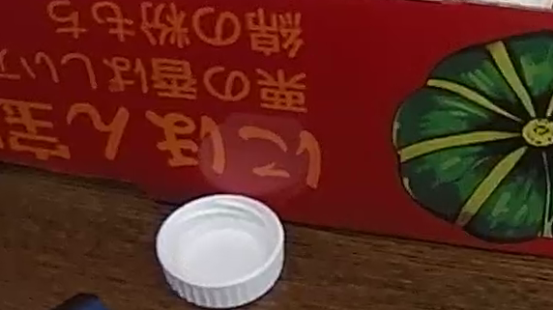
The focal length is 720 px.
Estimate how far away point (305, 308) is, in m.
0.162
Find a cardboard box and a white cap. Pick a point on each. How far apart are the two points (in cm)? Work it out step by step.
Cardboard box: at (443, 119), depth ~ 14.9 cm
White cap: at (222, 245), depth ~ 16.6 cm
Offset across the image ~ 5.7 cm
Depth offset = 16.6 - 14.9 = 1.7 cm
Straight-line distance = sqrt(offset across the image**2 + depth offset**2) = sqrt(5.7**2 + 1.7**2) = 5.9 cm
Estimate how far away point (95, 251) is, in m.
0.174
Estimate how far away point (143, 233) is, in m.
0.180
